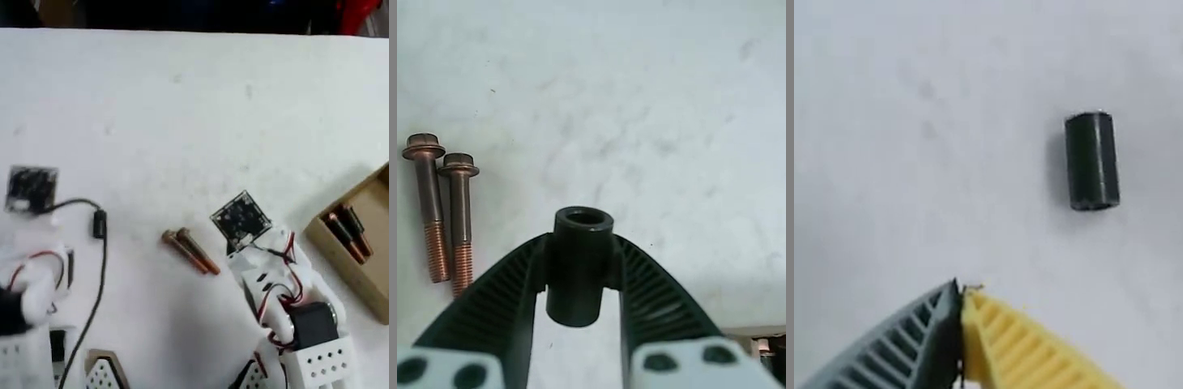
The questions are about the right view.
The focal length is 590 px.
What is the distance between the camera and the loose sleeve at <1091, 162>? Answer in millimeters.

The camera is 218mm from the loose sleeve at <1091, 162>.

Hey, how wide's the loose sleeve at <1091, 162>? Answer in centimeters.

Around 1.9cm, I'd say.

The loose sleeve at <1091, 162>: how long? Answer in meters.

0.037m or so.

